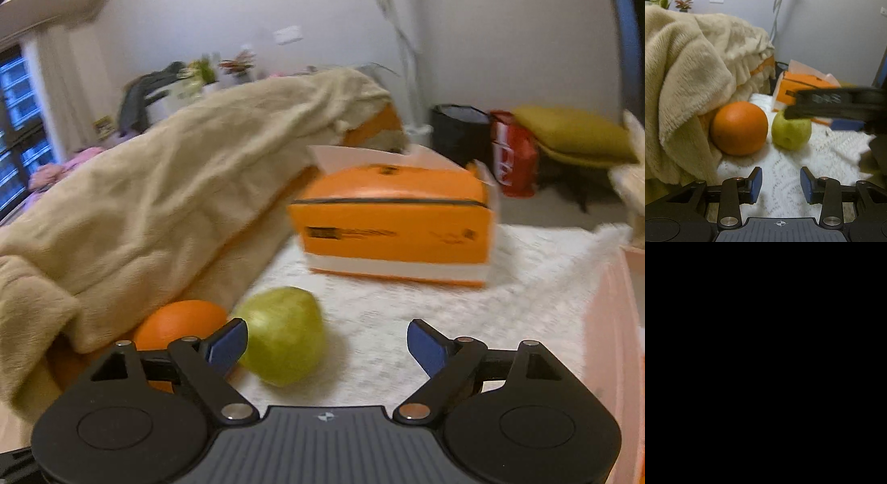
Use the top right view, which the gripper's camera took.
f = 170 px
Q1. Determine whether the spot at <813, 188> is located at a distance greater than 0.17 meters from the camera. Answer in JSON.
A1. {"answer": false}

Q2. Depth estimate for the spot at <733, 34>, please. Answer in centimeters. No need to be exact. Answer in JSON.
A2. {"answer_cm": 31}

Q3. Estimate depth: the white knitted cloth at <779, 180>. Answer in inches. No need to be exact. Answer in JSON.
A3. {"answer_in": 8}

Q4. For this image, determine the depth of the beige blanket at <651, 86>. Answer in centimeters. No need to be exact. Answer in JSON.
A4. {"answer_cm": 8}

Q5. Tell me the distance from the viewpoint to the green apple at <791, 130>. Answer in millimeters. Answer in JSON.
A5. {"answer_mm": 231}

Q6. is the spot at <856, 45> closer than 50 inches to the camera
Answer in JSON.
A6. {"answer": false}

